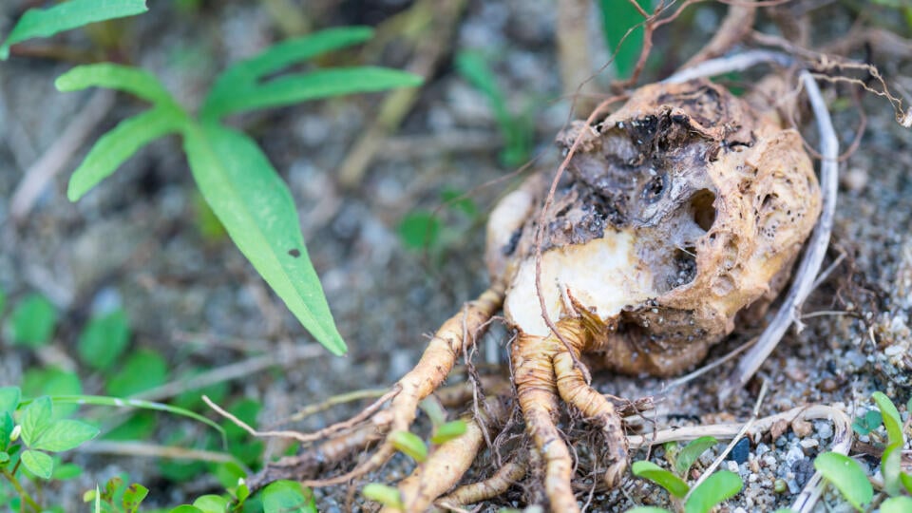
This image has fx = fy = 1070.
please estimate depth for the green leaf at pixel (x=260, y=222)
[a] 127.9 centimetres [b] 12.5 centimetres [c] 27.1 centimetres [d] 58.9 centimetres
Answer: [c]
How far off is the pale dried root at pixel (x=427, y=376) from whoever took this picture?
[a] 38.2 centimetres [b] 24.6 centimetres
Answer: [b]
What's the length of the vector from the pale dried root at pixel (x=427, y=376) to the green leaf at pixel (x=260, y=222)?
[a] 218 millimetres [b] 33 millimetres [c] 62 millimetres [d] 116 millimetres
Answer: [c]
